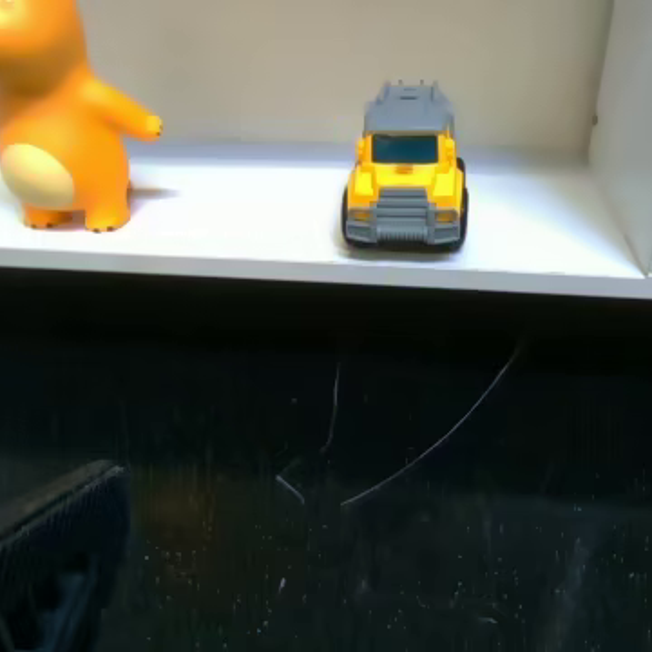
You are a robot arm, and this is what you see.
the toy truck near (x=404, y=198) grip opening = 0.052 m
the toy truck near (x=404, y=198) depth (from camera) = 0.275 m
